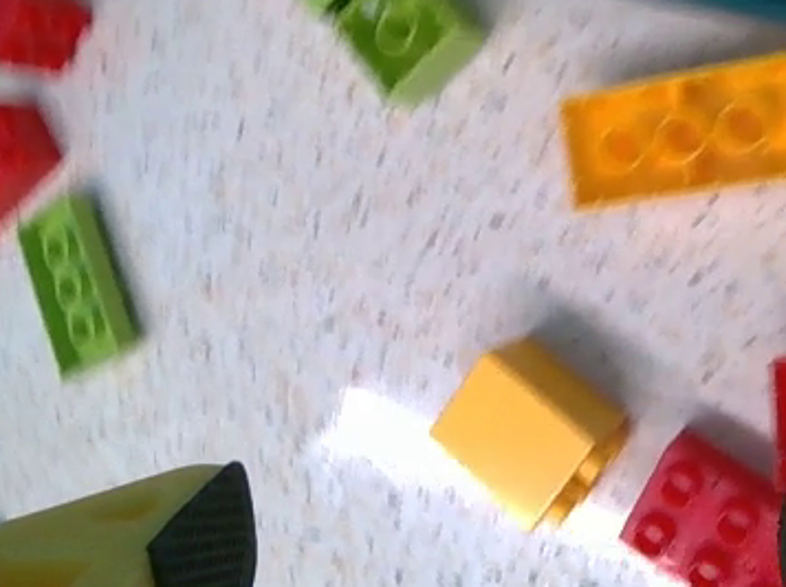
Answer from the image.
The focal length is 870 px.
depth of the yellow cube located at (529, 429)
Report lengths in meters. 0.227 m
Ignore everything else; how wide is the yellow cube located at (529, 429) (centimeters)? 4.5 cm
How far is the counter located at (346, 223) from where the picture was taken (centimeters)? 28.7 cm
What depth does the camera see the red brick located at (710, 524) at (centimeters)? 22.0 cm
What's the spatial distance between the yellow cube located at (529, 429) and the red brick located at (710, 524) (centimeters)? 5.2 cm
